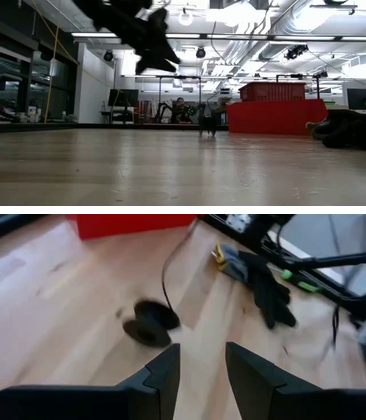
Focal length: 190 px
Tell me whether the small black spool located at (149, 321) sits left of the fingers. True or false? true
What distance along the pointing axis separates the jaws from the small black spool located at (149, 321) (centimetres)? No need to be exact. around 13 centimeters
